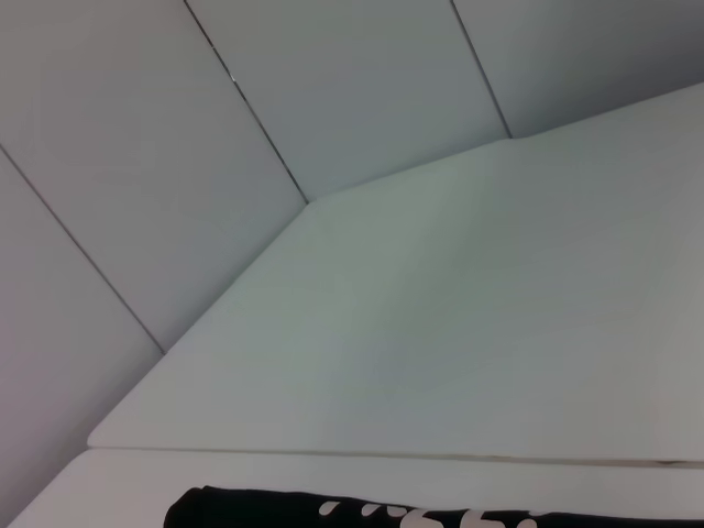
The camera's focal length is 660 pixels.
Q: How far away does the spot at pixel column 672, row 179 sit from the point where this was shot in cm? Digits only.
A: 63.4
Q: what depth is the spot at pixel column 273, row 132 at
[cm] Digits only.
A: 113.0
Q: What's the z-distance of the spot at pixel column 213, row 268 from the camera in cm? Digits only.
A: 104.3
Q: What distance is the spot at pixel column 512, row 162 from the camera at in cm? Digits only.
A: 87.4
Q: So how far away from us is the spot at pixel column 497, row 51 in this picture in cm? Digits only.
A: 89.2
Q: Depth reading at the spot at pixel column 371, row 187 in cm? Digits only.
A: 108.6
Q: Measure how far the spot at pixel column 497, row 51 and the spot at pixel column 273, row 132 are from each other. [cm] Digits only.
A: 41.0
